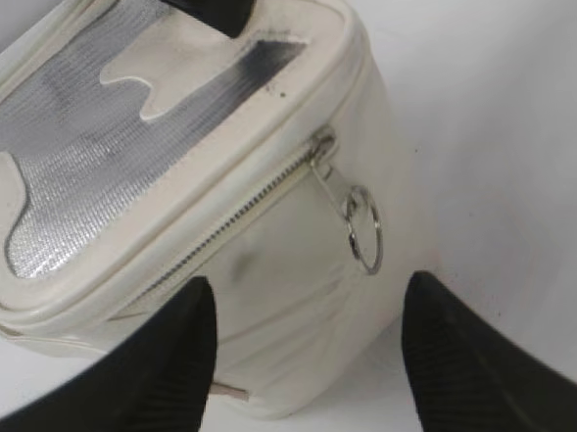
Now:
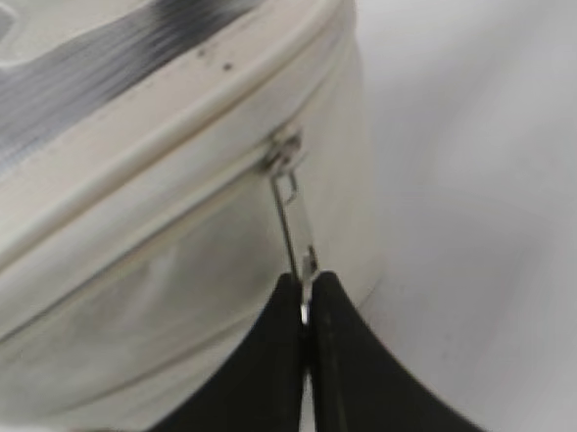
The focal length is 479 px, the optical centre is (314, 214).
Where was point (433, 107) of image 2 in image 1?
[472, 121]
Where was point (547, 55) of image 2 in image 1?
[574, 63]
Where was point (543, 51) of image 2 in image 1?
[570, 60]
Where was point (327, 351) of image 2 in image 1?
on the gripper
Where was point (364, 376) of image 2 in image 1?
on the gripper
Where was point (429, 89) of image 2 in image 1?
[468, 106]
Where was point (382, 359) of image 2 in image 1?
on the gripper
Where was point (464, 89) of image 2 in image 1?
[500, 102]
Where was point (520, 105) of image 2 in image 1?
[552, 109]
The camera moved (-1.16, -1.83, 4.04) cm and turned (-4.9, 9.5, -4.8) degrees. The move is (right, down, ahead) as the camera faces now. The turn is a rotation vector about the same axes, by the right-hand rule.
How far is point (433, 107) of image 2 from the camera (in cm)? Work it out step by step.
In image 1: (472, 121)
Lens distortion: small
Corrected for the turn = (472, 121) rotated by (4.9, -9.5, 4.8) degrees = (399, 92)
Parallax in x = 399 − 433 = -34 px
Pixels from centre = 399 − 314 = 85 px
Depth = (focal length × move right − pixels from centre × move ahead) / parallax = (479 × (-1.16) − 85 × 4.04) / (-34) = (-555.64 − 343.4) / (-34) = -899.04 / (-34) = 26.4 cm
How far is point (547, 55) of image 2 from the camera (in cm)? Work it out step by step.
In image 1: (574, 63)
Lens distortion: small
Corrected for the turn = (574, 63) rotated by (4.9, -9.5, 4.8) degrees = (497, 48)
Parallax in x = 497 − 547 = -50 px
Pixels from centre = 497 − 314 = 183 px
Depth = (focal length × move right − pixels from centre × move ahead) / parallax = (479 × (-1.16) − 183 × 4.04) / (-50) = (-555.64 − 739.32) / (-50) = -1294.96 / (-50) = 25.9 cm
